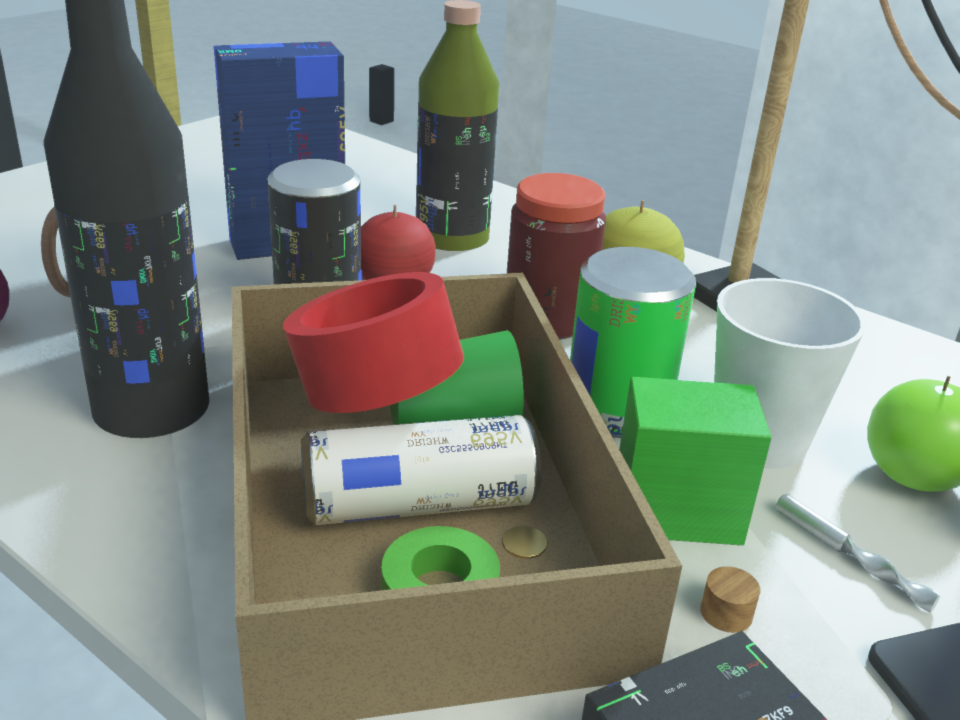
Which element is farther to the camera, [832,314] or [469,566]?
[832,314]

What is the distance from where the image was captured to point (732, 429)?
0.551 meters

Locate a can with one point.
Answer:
(315, 222)

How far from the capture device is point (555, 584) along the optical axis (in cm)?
45.1

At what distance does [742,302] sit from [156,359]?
0.379m

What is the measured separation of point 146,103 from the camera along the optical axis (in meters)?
0.559

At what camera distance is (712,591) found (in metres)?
0.526

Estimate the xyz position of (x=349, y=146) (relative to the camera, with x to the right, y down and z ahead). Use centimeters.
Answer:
(-14.6, -23.9, 112.7)

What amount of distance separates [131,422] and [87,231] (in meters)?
0.132

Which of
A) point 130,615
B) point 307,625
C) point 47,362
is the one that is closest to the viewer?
point 307,625

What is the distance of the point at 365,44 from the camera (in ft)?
15.275

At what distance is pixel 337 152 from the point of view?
2.797 feet

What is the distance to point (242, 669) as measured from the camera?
438mm

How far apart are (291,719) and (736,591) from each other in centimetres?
23.4

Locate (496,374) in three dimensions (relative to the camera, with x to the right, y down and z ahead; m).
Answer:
(0.010, 0.009, 0.621)

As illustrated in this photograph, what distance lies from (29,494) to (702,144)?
3.418m

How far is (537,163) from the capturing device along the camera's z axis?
298.1 cm

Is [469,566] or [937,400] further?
[937,400]
